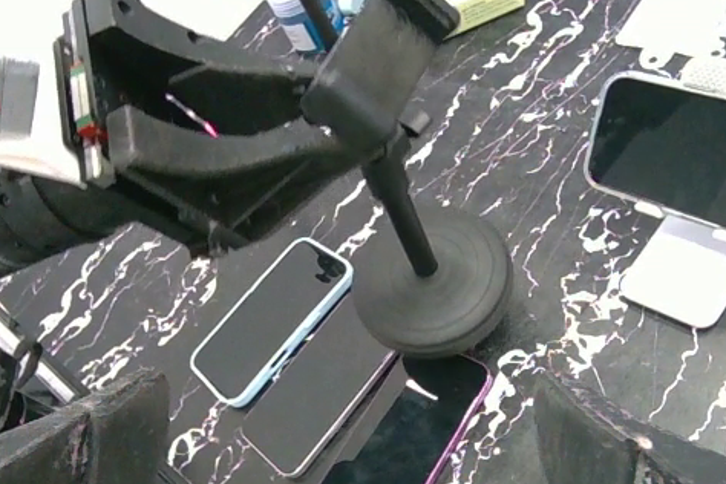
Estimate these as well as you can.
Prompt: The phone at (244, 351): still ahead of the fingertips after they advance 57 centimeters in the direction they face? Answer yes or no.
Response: no

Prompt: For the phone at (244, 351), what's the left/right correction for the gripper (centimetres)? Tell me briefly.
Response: 10.3 centimeters left or so.

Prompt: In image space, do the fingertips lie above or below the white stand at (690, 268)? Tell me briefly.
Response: In the picture, the fingertips are below the white stand at (690, 268).

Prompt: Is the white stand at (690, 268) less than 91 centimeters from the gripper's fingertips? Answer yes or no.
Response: yes

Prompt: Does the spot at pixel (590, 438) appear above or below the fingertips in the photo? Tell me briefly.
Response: In the photo, the spot at pixel (590, 438) is below the fingertips.

